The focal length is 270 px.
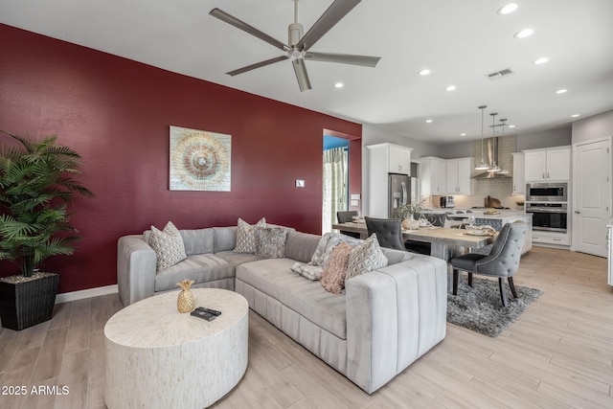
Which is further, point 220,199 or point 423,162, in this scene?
point 423,162

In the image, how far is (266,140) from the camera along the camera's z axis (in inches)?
185

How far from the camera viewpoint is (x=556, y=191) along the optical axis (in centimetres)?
615

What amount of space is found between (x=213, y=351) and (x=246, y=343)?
1.12ft

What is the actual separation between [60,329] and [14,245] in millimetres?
834

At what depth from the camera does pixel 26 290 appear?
94.7 inches

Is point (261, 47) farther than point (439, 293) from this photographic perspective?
Yes

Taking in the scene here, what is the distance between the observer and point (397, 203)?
20.9ft

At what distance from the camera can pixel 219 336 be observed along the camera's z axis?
5.19ft

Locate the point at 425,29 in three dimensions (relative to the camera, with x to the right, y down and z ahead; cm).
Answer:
(117, -173, 269)

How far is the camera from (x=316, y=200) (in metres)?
5.46

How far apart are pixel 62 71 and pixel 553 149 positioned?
8.91m

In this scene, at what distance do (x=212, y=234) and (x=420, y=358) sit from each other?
2.82 metres

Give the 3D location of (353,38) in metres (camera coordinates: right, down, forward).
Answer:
(0.49, -1.73, 2.85)

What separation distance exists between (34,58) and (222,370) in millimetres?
3665

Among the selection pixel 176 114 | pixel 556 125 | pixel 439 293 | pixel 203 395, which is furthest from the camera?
pixel 556 125

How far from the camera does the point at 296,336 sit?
2184 millimetres

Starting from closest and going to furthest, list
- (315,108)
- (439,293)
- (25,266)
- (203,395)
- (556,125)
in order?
(203,395) < (439,293) < (25,266) < (315,108) < (556,125)

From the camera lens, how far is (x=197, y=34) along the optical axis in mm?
2812

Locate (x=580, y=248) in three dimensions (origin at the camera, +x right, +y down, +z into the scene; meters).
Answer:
(5.79, 0.93, 5.76)

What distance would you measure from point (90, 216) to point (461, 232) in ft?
14.7

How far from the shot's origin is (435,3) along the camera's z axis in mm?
2322

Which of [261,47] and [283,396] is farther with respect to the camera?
[261,47]
